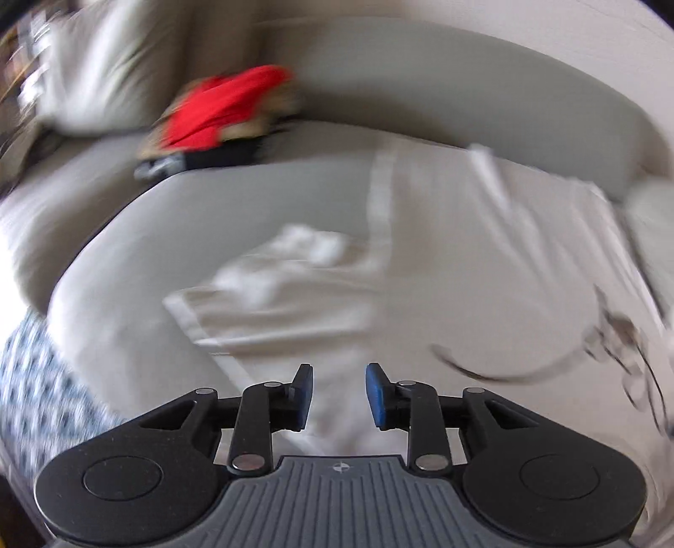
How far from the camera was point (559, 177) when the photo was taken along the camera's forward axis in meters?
0.456

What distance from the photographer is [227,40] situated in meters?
0.499

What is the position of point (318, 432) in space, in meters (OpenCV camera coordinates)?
(-0.016, 0.086, 0.181)

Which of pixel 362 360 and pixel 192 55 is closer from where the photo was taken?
pixel 362 360

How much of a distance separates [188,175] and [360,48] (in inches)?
17.37

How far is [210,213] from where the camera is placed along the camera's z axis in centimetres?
35.3

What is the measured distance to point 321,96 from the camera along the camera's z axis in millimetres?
580

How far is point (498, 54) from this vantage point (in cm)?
42.4

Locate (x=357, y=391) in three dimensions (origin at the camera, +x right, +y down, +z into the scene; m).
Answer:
(0.009, 0.064, 0.197)

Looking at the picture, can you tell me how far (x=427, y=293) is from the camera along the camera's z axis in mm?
266

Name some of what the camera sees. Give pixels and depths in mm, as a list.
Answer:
- shirt (484,252): 315 mm

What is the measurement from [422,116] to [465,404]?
0.603 m

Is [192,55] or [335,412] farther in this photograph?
[192,55]

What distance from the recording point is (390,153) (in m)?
0.461

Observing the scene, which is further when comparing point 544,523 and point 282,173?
point 282,173

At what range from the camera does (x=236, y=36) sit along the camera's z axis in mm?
501

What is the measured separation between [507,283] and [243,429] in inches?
11.40

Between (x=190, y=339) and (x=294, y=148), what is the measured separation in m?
0.373
